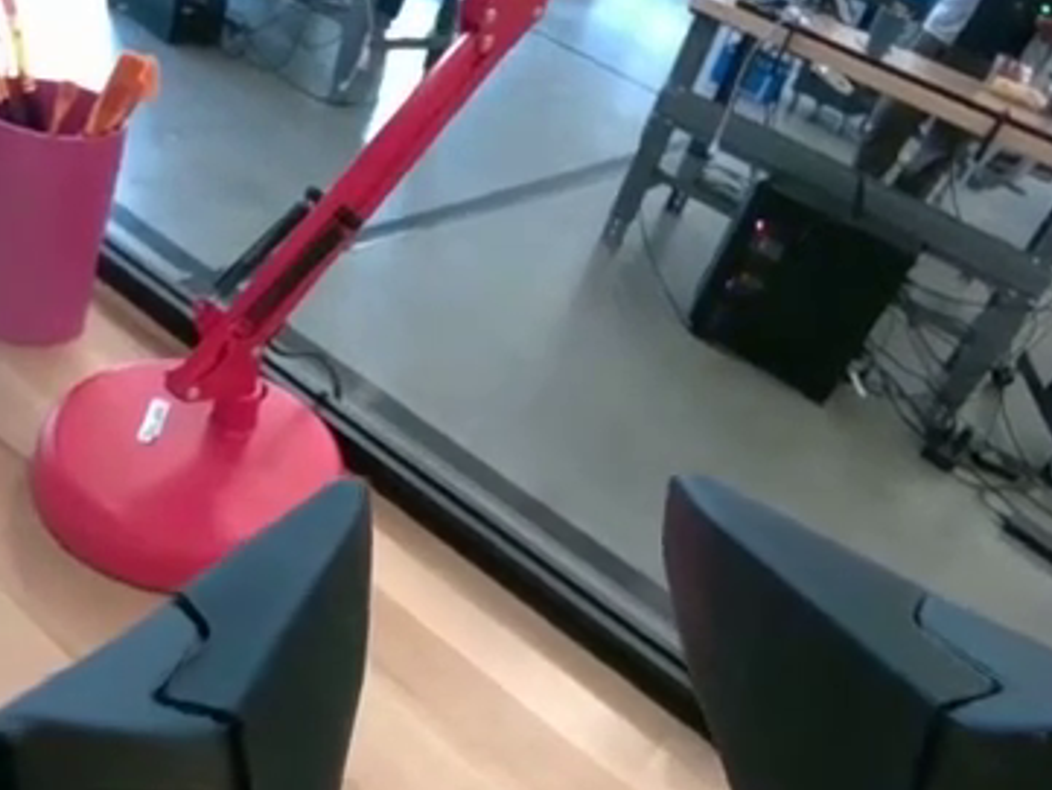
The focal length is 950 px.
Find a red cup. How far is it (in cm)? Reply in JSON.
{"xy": [42, 176], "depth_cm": 46.9}
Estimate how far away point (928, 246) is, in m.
2.489
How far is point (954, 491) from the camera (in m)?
2.473
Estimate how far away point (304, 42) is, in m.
3.534
